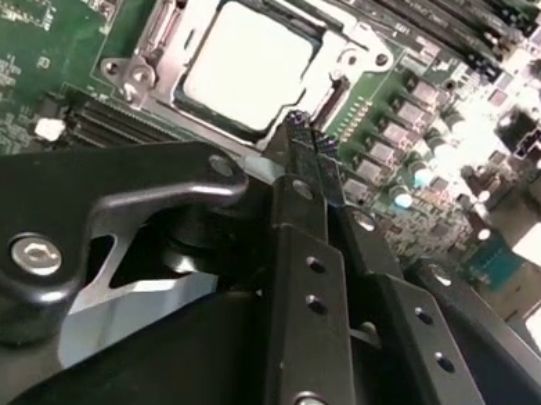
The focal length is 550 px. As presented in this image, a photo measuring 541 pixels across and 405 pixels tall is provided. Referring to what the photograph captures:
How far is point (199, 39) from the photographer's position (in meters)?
0.208

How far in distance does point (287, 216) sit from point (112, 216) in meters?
0.034

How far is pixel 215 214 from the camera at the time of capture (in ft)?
0.351

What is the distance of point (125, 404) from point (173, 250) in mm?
48

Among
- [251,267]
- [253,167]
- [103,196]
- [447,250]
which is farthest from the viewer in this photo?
[447,250]

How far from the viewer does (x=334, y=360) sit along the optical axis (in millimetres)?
73

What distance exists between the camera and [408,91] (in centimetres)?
22.6

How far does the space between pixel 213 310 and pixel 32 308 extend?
26mm

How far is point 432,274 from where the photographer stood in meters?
0.118

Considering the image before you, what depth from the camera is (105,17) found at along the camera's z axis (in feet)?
0.687

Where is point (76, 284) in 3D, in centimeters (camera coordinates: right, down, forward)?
(-2.5, 1.0, 7.0)

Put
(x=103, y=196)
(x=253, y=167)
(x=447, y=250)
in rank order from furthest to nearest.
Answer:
(x=447, y=250)
(x=253, y=167)
(x=103, y=196)

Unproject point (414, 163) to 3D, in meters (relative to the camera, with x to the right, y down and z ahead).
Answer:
(0.064, -0.017, 0.247)

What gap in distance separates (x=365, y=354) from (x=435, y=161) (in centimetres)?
17.5

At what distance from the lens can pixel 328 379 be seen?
0.229 ft

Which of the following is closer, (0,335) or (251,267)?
(0,335)

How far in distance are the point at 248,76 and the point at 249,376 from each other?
0.161 metres

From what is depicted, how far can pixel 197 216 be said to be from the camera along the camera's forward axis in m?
0.106

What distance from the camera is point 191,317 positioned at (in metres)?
0.079

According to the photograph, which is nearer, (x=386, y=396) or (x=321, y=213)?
(x=386, y=396)

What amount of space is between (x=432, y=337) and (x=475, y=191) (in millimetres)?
177

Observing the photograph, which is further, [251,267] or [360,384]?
[251,267]

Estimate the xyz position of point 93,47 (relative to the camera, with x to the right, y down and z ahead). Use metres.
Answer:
(-0.071, -0.062, 0.216)
